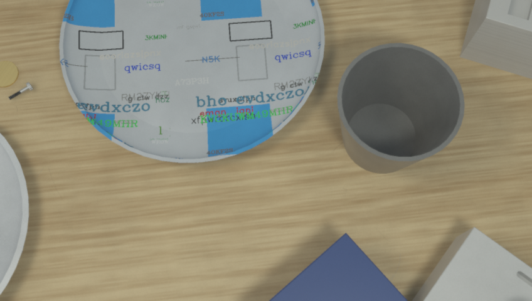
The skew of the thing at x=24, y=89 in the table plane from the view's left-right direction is 34 deg.
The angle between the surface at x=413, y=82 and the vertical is 10 deg.
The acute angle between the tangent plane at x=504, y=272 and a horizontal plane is 0 deg.
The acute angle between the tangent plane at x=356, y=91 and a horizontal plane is 80 deg.
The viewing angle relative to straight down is 17 deg.
